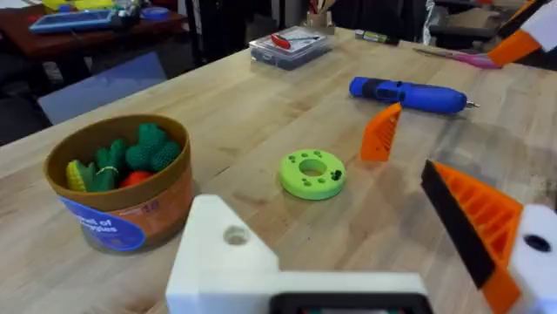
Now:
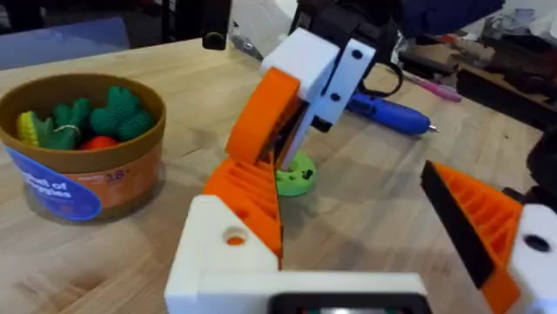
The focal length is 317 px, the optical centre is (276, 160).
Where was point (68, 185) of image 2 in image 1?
[112, 221]
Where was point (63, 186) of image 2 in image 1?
[109, 222]
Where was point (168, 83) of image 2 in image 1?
[196, 108]
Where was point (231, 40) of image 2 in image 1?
[251, 54]
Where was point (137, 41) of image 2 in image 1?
[174, 70]
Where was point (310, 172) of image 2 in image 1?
[338, 172]
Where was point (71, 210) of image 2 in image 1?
[120, 242]
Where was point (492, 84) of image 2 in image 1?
hidden
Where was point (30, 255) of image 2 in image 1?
[92, 286]
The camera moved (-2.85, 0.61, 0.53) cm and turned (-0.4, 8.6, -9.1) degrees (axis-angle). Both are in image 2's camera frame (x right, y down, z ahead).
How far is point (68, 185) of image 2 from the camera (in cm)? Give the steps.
Same point in image 1: (112, 221)
Lens distortion: small
With the camera's turn undone = (112, 221) rotated by (0.4, -8.6, 9.1) degrees = (38, 191)
Shift in x = 38 − 68 = -30 px
Pixels from centre = 38 − 276 = -238 px
Depth = (focal length × move right − pixels from centre × move ahead) / shift = (317 × (-2.85) − (-238) × 0.53) / (-30) = (-903.45 − (-126.14)) / (-30) = -777.31 / (-30) = 25.9 cm
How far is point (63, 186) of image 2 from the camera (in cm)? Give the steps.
Same point in image 1: (109, 222)
Lens distortion: small
With the camera's turn undone = (109, 222) rotated by (0.4, -8.6, 9.1) degrees = (34, 192)
Shift in x = 34 − 63 = -29 px
Pixels from centre = 34 − 276 = -242 px
Depth = (focal length × move right − pixels from centre × move ahead) / shift = (317 × (-2.85) − (-242) × 0.53) / (-29) = (-903.45 − (-128.26)) / (-29) = -775.19 / (-29) = 26.7 cm
